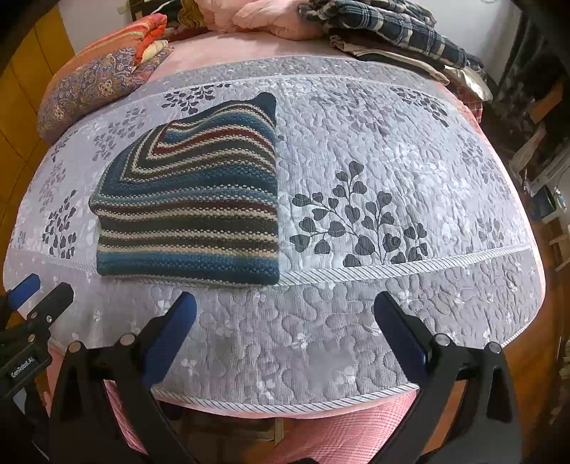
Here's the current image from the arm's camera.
- Estimate the distance from the camera to point (312, 251).
[A] 78.7 cm [B] 45.2 cm [C] 137.2 cm [D] 25.9 cm
- [D]
- Estimate the camera's range to point (283, 237).
[A] 13.9 cm [B] 7.2 cm [C] 26.9 cm
- [C]
- What distance separates point (312, 251) from point (441, 197)?
[A] 48.1 cm [B] 24.2 cm
- [B]
- I'm trying to figure out how much farther back point (306, 89) is than point (275, 203). Any idea?
[A] 24.9 cm [B] 8.3 cm [C] 17.3 cm [D] 12.0 cm
- [C]
- Point (441, 197) and point (259, 276): which one is nearer to the camera?
[A] point (259, 276) [B] point (441, 197)
- [A]
